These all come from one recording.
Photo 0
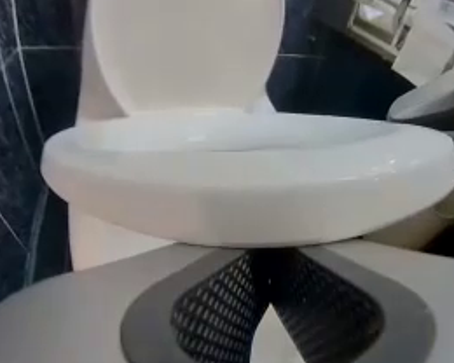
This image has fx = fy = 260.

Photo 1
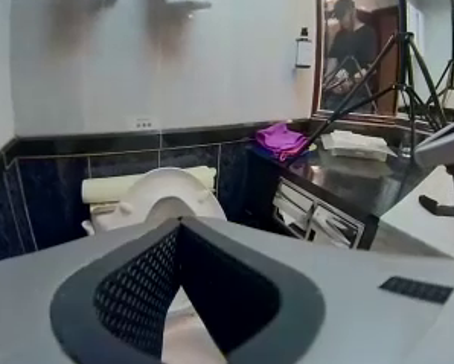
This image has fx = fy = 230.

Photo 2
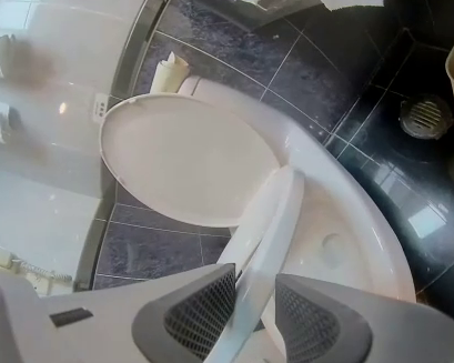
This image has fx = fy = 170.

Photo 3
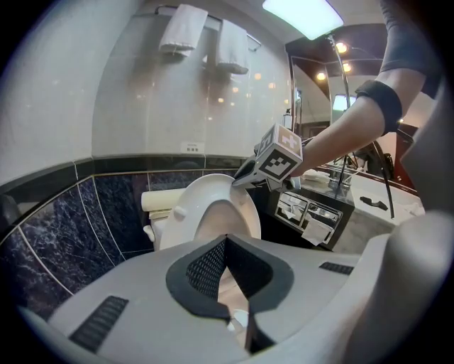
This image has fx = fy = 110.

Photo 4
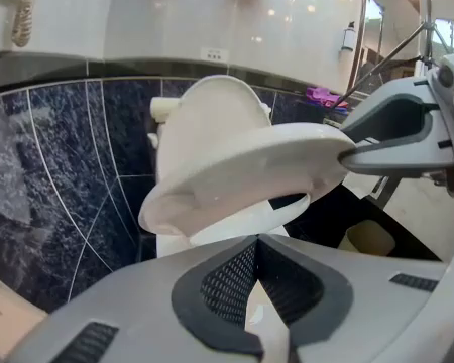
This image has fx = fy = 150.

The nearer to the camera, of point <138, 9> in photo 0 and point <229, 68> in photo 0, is point <138, 9> in photo 0.
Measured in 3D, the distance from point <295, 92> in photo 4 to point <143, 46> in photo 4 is 63.8 cm.
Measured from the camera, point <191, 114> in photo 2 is 34.8 cm away.
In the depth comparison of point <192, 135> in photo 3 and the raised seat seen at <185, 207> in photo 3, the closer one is the raised seat seen at <185, 207> in photo 3.
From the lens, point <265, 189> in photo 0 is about 8.7 cm away.
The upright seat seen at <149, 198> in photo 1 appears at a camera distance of 57.0 cm.
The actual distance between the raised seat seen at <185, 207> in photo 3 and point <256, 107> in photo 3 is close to 62.3 cm.
